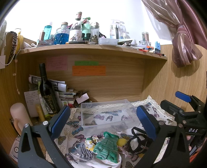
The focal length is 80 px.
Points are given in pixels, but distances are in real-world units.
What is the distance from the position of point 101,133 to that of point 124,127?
0.324ft

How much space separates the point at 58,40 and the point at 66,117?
284 millimetres

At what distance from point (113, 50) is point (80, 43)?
5.03 inches

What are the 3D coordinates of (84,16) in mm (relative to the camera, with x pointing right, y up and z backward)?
(-126, 454, -385)

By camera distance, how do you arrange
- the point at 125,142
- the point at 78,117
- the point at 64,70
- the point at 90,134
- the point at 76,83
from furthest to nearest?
the point at 76,83
the point at 64,70
the point at 78,117
the point at 90,134
the point at 125,142

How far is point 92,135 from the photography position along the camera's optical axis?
0.270 meters

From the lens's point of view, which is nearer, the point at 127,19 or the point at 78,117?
the point at 78,117

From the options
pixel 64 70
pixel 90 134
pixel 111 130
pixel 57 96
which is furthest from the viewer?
pixel 64 70

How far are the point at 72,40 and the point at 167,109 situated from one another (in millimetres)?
341

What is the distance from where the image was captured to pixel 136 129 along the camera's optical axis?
11.70 inches

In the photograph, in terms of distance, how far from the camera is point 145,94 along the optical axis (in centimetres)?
55.6

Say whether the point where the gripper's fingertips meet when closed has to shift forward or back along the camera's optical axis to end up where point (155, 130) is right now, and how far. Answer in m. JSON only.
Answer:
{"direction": "back", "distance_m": 0.075}

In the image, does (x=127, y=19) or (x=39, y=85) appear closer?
(x=39, y=85)

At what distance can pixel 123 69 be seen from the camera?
1.727ft

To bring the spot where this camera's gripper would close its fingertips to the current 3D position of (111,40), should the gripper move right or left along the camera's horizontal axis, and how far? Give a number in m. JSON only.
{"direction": "right", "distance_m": 0.026}

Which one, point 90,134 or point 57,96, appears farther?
point 57,96

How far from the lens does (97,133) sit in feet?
0.886

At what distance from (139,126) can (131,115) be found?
8.6 centimetres

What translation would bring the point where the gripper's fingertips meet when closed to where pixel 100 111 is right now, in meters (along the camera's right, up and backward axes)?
(-0.019, -0.126, -0.315)

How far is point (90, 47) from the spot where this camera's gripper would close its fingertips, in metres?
0.195

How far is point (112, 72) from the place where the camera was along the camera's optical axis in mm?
515

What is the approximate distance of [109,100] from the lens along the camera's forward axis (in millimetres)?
565

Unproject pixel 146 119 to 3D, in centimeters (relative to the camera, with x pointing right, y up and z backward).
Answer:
(5.1, -4.3, -7.8)

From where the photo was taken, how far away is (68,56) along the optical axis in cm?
41.9

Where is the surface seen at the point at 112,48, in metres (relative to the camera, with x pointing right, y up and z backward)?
(0.032, 0.123, -0.259)

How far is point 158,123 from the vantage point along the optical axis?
0.061 m

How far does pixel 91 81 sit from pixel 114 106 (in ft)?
0.678
